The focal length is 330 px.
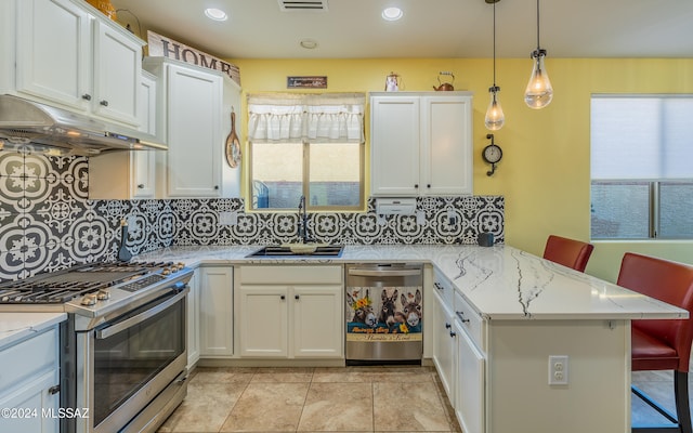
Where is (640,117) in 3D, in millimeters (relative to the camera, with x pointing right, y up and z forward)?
(2874, 969, 3232)

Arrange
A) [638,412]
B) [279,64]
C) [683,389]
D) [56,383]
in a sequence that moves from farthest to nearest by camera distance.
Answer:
[279,64], [638,412], [683,389], [56,383]

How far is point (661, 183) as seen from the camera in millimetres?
3230

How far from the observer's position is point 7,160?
1.74 metres

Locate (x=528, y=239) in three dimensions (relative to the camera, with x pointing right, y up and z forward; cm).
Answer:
(180, -23, 326)

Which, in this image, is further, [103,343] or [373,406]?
[373,406]

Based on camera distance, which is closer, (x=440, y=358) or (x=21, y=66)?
(x=21, y=66)

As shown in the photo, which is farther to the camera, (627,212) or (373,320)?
(627,212)

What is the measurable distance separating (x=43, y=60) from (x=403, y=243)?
9.16ft

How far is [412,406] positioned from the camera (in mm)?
2178

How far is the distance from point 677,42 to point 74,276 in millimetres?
4944

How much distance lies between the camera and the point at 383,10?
2.38 meters

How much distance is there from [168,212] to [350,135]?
1.89m

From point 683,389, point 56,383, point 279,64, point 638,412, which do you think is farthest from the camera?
point 279,64

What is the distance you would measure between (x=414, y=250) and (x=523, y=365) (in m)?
1.56

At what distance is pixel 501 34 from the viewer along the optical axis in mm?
2729

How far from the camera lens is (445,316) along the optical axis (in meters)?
2.20

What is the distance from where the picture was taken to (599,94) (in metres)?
3.21

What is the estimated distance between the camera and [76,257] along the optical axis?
215cm

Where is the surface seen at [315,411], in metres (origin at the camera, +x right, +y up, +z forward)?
(-0.20, -1.26, 2.14)

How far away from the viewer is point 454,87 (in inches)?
127

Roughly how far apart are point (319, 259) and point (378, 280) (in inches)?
19.3

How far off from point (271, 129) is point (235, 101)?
402 mm
